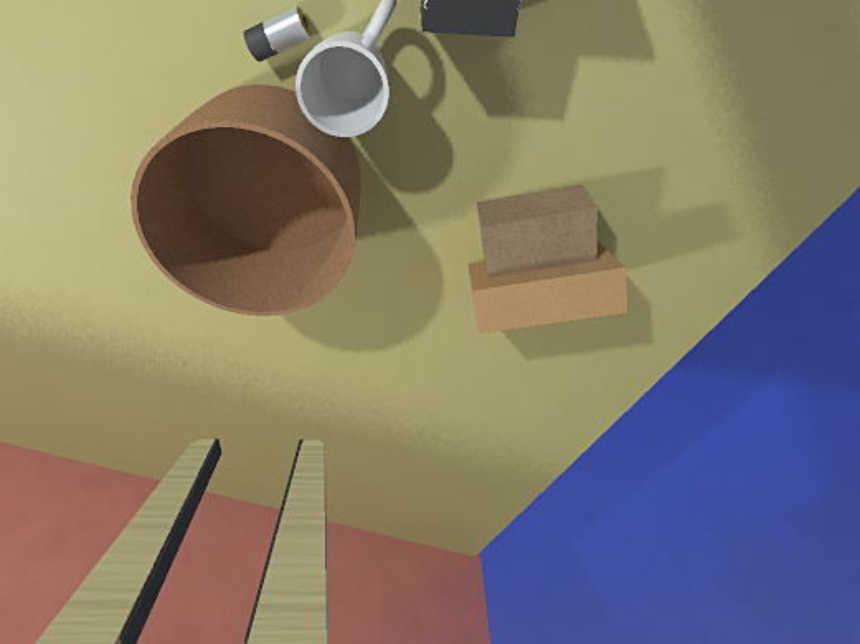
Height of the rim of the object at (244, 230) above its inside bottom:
10.2cm
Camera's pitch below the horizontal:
50°
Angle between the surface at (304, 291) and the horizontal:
89°
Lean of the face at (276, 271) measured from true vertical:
2°
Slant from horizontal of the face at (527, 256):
0°
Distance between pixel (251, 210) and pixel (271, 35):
17.5cm
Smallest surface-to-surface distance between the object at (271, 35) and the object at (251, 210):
2.2cm
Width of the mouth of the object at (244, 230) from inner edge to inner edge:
17.3cm
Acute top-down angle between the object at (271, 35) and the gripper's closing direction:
21°
